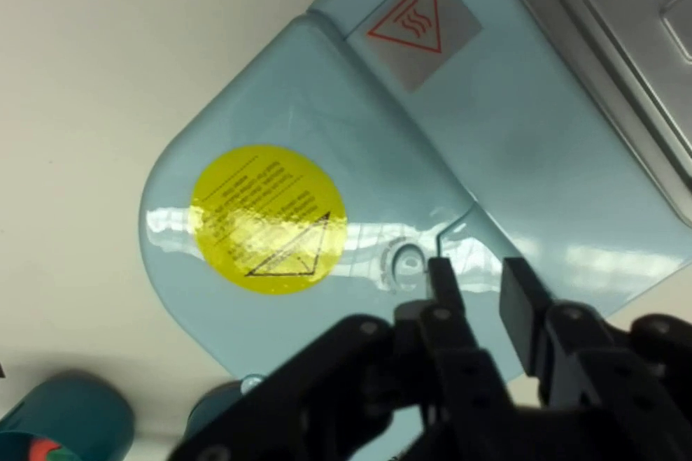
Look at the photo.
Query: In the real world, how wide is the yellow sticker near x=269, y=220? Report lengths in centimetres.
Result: Best guess: 6.5 cm.
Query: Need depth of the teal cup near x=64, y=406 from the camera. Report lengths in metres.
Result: Close to 0.467 m.
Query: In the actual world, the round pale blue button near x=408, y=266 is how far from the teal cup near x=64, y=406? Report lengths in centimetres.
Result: It comes to 42.0 cm.
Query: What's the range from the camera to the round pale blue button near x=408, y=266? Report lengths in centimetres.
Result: That's 21.4 cm.
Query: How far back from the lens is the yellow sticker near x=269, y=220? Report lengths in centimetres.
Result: The depth is 21.0 cm.
